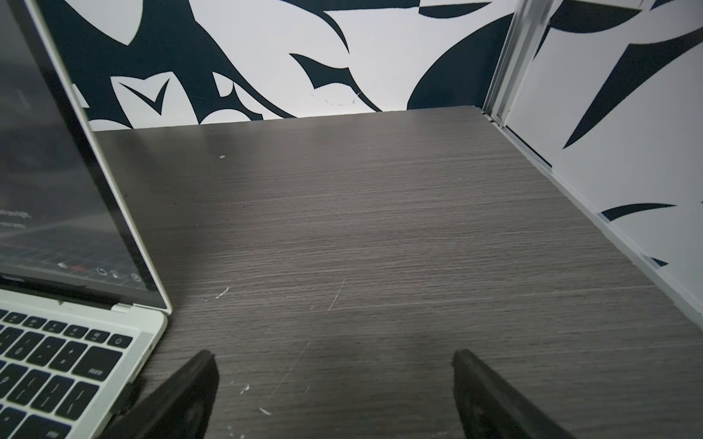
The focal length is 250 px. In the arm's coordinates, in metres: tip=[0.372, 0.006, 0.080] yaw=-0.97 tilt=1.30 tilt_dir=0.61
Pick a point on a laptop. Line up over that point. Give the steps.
Laptop: at (86, 305)
Spot straight below the gripper: (343, 411)
Offset right in the picture ≈ -0.198 m
Offset up in the picture ≈ 0.063 m
Picture right, in the arm's axes = (cos(yaw), sin(yaw)) = (cos(-0.97), sin(-0.97)) = (0.565, -0.825)
Picture up, in the arm's axes = (-sin(yaw), cos(yaw)) = (0.825, 0.565)
Move = offset right × picture right + offset up × picture up = -0.198 × (0.565, -0.825) + 0.063 × (0.825, 0.565) = (-0.060, 0.199) m
New position = tip + move = (0.372, 0.006) + (-0.060, 0.199) = (0.312, 0.205) m
Length of the move = √((-0.060)² + 0.199²) = 0.208 m
Already lined up (within 0.02 m)? 0.208 ≥ 0.02, so no
